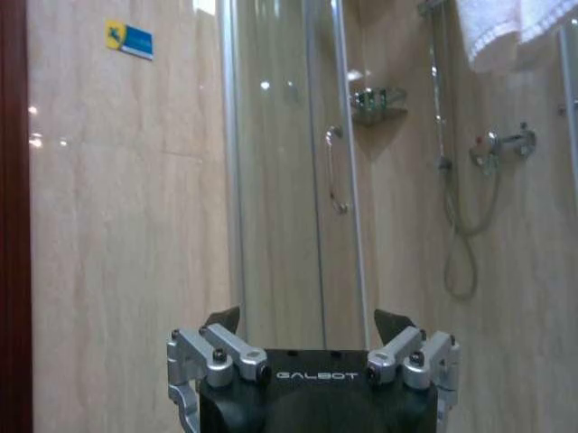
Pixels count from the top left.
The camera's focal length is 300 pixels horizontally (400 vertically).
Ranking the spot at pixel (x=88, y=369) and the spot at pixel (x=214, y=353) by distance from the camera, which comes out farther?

The spot at pixel (x=88, y=369)

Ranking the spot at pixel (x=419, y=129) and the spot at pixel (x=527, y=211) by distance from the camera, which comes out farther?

The spot at pixel (x=419, y=129)

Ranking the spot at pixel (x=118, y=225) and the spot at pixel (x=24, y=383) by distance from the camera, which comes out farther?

The spot at pixel (x=118, y=225)

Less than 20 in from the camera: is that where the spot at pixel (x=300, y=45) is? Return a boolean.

False

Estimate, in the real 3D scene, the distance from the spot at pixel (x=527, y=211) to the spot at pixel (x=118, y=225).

53.8 in

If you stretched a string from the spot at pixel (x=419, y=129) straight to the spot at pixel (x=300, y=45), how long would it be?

33.1 in

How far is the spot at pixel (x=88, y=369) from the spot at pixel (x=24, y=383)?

4.5 in

